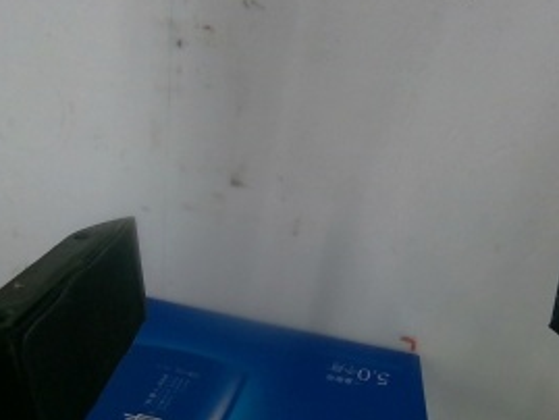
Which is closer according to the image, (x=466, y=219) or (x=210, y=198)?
(x=466, y=219)

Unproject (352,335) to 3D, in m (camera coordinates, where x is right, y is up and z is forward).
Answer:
(0.043, -0.074, 0.264)

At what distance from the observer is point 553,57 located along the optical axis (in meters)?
0.20

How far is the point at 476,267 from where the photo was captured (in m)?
0.24

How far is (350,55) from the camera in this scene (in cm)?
21.5

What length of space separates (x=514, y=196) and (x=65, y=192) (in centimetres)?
24.9

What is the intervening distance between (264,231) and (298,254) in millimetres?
23

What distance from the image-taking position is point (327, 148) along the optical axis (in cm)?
23.1

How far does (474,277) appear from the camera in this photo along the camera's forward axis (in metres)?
0.24

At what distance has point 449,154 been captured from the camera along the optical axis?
0.22m

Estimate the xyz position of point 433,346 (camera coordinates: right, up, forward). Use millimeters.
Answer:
(89, -79, 256)

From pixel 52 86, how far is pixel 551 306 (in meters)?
0.29

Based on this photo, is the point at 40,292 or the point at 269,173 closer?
the point at 40,292

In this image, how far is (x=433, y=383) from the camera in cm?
26.5

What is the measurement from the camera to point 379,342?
26.2 centimetres

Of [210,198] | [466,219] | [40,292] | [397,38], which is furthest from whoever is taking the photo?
[210,198]

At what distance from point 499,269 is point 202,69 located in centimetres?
18.7
